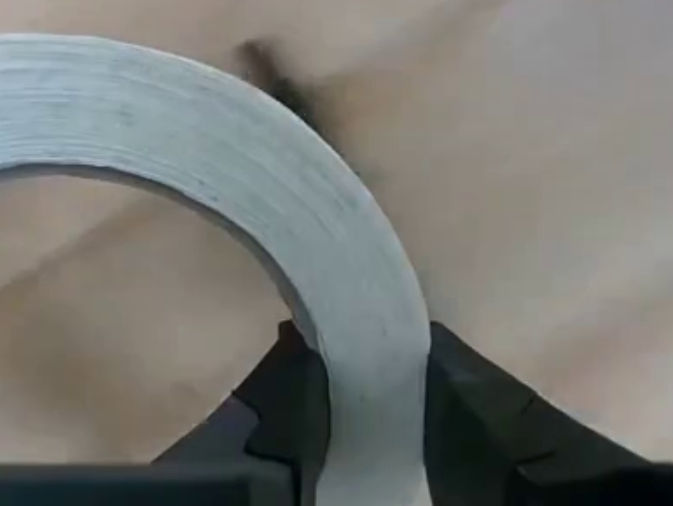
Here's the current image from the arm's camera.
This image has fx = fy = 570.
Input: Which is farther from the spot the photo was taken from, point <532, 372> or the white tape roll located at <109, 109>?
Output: point <532, 372>
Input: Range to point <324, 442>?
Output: 9.2 cm
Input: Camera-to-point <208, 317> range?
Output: 13.7 cm
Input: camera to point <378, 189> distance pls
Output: 13.4 cm
